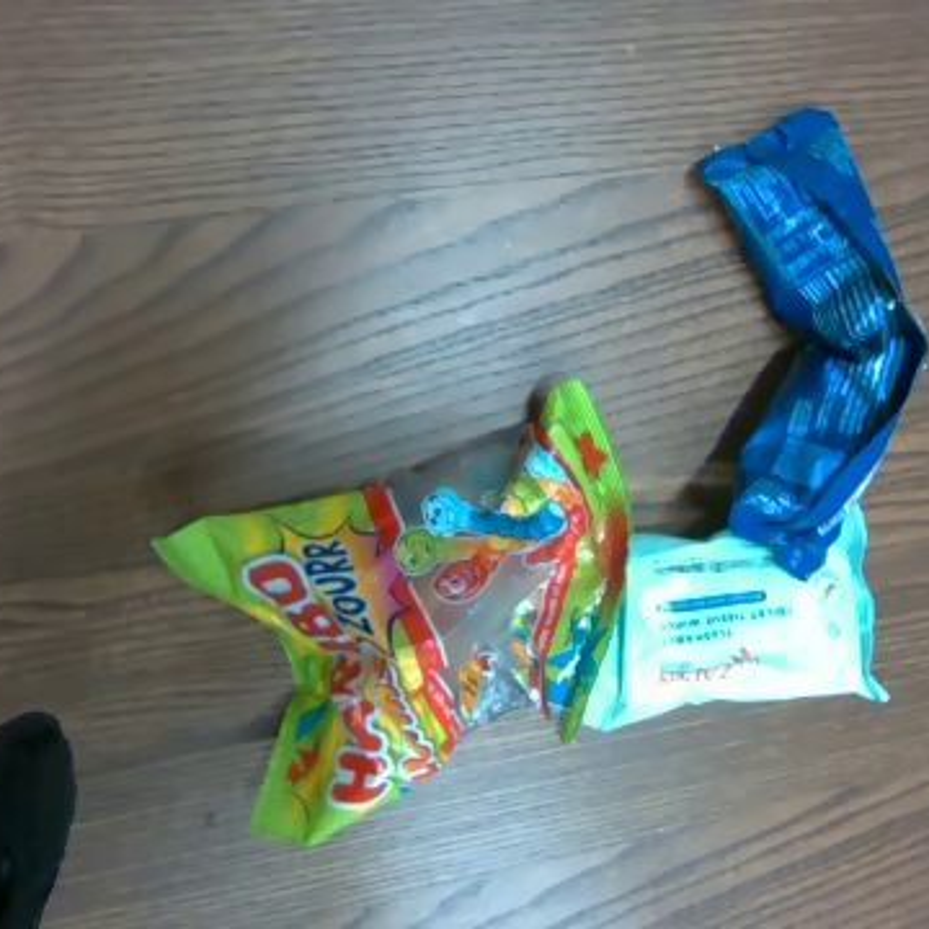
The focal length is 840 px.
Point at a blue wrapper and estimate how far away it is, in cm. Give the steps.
Pixel: (788, 181)
Edges: (801, 113), (838, 534)
Span in pixels = sqrt((838 - 801)^2 + (534 - 113)^2) = 423 px
Physical span ≈ 16.8 cm
Distance = focal length * physical span / span in pixels = 840 * 16.8 / 423 = 33.4 cm
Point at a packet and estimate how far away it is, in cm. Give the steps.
Pixel: (736, 633)
Edges: (718, 536), (735, 700)
Span in pixels = sqrt((735 - 718)^2 + (700 - 536)^2) = 165 px
Physical span ≈ 6.6 cm
Distance = focal length * physical span / span in pixels = 840 * 6.6 / 165 = 33.6 cm
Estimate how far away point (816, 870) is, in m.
0.392
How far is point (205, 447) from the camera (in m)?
0.315
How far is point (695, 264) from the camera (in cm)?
34.3
